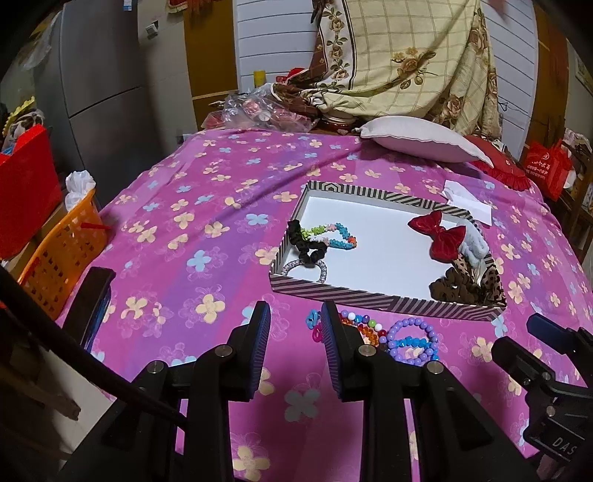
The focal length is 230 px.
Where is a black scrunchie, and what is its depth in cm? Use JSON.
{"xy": [295, 236], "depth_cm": 30.4}
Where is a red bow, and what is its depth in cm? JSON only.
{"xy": [445, 240], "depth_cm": 31.7}
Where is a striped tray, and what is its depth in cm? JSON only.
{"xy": [287, 285], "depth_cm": 26.8}
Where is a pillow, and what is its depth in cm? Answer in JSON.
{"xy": [412, 136], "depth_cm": 49.2}
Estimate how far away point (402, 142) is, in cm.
51.3
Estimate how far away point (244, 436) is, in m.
0.163
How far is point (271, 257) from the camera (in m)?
0.332
